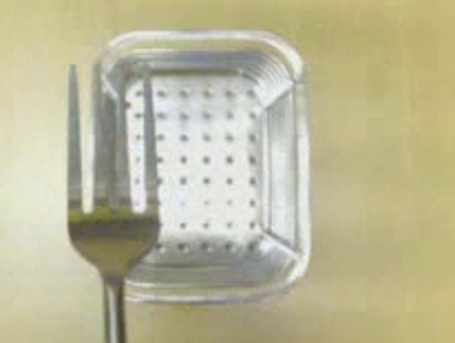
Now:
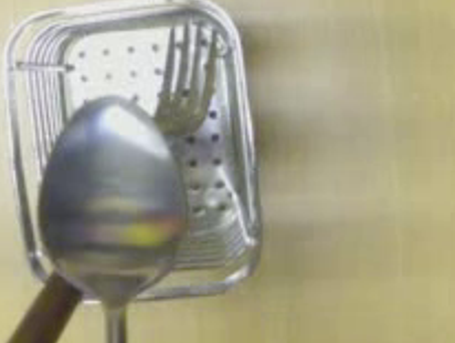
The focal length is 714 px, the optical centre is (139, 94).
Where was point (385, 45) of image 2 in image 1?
[409, 109]
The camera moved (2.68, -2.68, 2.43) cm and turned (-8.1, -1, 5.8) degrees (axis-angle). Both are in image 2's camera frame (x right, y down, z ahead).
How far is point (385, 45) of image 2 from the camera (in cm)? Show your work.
Same point in image 1: (409, 109)
Lens distortion: too large to triangulate
Depth by eye: about 30.5 cm
